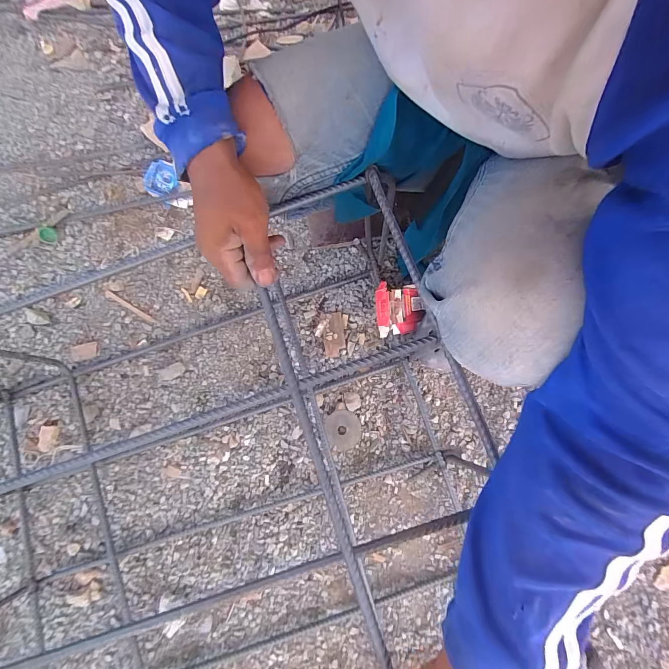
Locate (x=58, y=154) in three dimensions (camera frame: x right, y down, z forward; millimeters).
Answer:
(-568, -369, 708)

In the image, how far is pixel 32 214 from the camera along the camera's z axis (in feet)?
2.241

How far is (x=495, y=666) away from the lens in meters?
0.232

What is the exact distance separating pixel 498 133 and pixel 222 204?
0.223m

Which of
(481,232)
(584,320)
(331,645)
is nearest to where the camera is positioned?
(584,320)

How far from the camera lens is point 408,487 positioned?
1.881ft

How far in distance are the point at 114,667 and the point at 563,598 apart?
2.137ft

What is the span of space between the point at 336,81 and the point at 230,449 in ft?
1.749

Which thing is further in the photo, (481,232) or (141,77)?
(141,77)

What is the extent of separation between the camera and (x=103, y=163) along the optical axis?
69.8cm

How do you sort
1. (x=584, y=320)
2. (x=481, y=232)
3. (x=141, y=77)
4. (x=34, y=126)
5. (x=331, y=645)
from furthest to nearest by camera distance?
(x=34, y=126), (x=331, y=645), (x=141, y=77), (x=481, y=232), (x=584, y=320)

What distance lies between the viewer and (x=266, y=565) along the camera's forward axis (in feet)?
1.798

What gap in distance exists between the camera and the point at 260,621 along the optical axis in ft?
1.754

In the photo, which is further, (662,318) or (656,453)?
(656,453)

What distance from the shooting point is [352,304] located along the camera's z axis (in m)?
0.631

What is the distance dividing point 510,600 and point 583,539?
6.9 cm

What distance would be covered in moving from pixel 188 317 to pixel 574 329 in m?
0.597

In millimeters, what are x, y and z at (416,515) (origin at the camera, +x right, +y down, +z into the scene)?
(134, 296, 566)

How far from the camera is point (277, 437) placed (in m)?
0.593

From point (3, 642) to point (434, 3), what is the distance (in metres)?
0.920

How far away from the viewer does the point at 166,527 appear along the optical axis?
560 millimetres

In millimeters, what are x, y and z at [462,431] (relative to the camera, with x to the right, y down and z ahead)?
(220, 166, 590)

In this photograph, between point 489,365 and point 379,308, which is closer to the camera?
point 489,365
